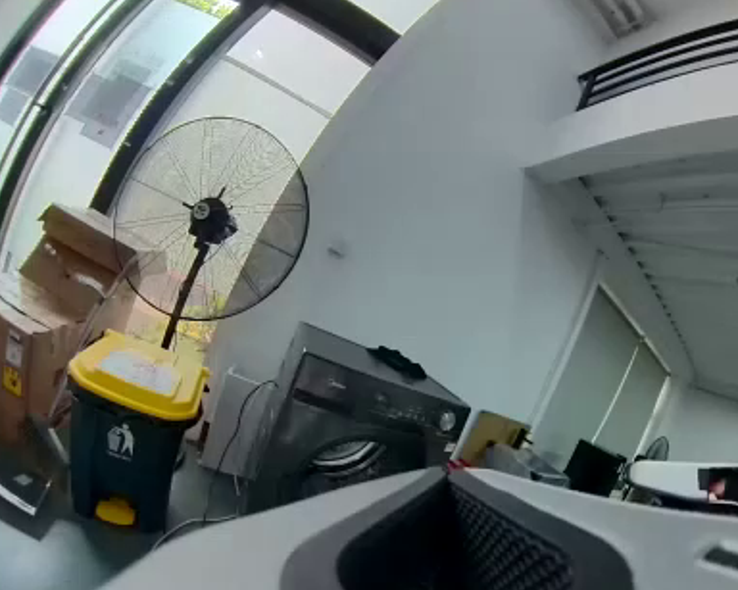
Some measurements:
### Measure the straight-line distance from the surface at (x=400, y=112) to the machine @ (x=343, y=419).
In the real scene, the surface at (x=400, y=112) and the machine @ (x=343, y=419) are separated by 1576 mm, point to point.

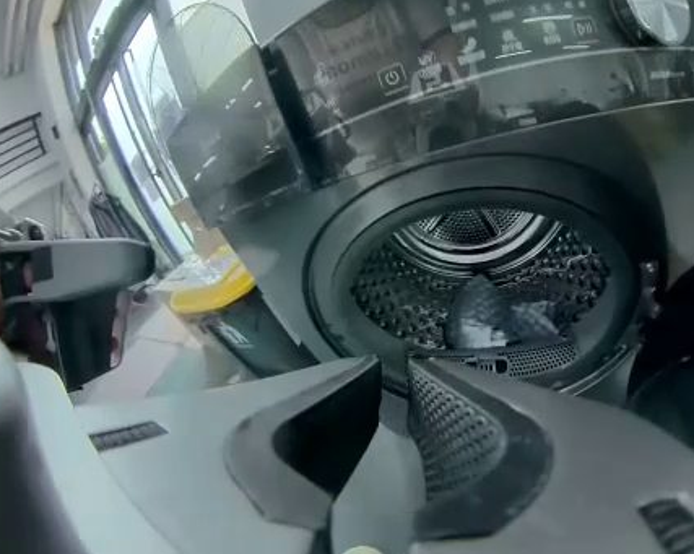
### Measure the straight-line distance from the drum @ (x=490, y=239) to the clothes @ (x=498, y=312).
In the real scene, the drum @ (x=490, y=239) and the clothes @ (x=498, y=312) are separated by 271 mm, point to point.

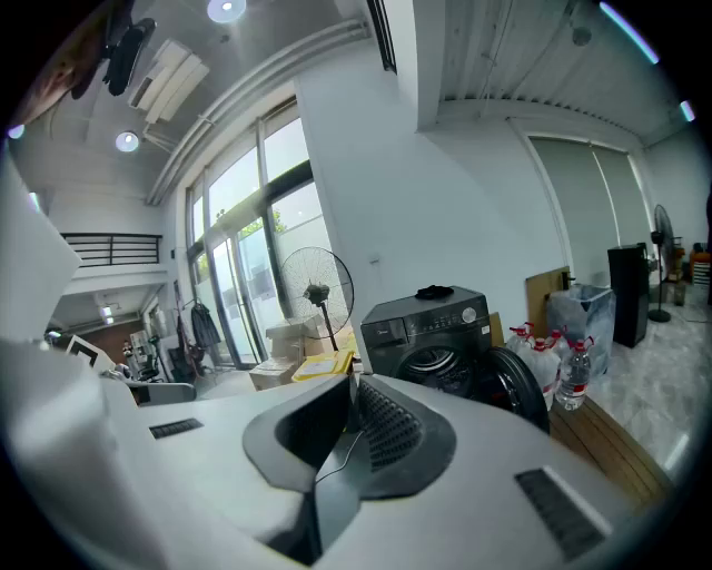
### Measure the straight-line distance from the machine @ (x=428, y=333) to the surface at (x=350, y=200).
In the real scene, the machine @ (x=428, y=333) and the surface at (x=350, y=200) are separated by 1363 mm, point to point.

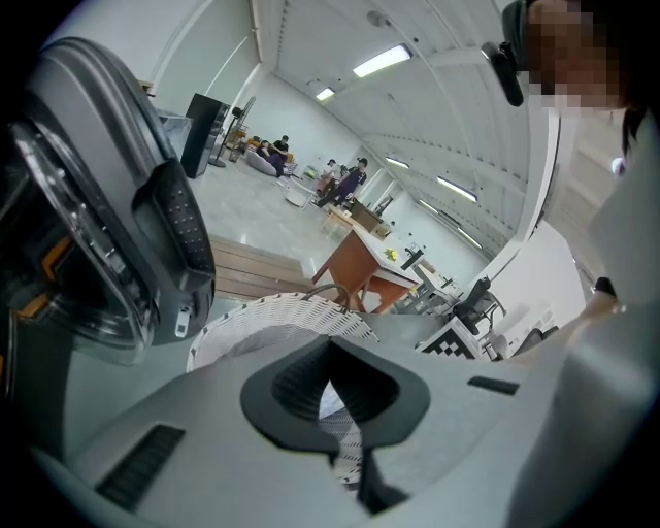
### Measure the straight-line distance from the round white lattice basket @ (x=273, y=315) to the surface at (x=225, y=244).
In the real scene, the round white lattice basket @ (x=273, y=315) and the surface at (x=225, y=244) are separated by 1040 mm, point to point.

